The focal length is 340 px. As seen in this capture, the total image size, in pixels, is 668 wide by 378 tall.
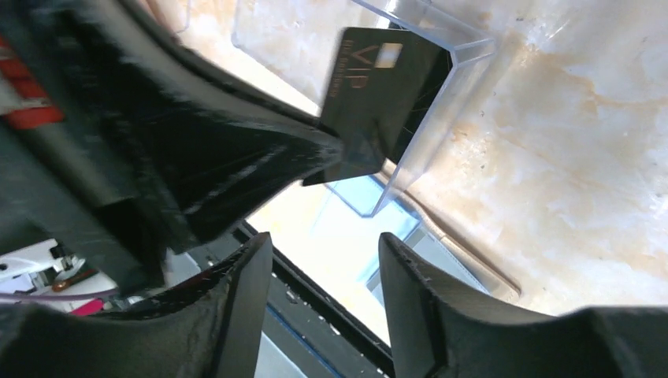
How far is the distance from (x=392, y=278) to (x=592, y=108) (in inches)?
4.91

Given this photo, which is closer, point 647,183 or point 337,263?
point 647,183

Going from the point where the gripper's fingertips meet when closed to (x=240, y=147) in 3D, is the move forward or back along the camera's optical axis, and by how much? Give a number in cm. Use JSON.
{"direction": "back", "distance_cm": 2.3}

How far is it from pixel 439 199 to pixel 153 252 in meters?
0.167

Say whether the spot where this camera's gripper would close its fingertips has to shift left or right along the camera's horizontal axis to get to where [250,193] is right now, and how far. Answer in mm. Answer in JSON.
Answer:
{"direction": "left", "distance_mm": 32}

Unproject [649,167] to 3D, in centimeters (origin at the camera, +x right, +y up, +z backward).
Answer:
(14.0, 1.1, -15.0)

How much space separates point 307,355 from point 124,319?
0.379m

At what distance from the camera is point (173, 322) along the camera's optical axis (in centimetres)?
5.8

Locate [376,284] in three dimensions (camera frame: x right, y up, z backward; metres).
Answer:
(0.034, -0.075, -0.275)

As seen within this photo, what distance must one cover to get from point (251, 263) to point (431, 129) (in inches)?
5.56

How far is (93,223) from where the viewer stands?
95 mm

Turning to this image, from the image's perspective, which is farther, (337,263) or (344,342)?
(344,342)

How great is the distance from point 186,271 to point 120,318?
1.765 feet

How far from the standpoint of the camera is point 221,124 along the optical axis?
0.113 metres

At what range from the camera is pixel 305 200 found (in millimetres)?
305

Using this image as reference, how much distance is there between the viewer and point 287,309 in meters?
0.397

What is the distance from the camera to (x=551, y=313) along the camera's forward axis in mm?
208

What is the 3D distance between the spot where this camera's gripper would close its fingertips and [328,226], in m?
0.150

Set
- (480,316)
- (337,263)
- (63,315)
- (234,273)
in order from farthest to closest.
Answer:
(337,263) → (234,273) → (480,316) → (63,315)

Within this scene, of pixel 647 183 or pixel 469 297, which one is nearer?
pixel 469 297

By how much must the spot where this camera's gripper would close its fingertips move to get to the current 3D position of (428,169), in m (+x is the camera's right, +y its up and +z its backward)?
(0.064, 0.034, -0.069)

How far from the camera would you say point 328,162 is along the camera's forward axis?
0.162 m

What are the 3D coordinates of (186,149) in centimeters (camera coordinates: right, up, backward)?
(-4.9, 1.4, -11.3)

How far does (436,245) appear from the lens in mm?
224

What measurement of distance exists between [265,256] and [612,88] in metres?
0.165

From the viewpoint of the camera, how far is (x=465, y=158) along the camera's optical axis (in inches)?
7.87

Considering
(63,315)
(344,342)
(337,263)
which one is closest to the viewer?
(63,315)
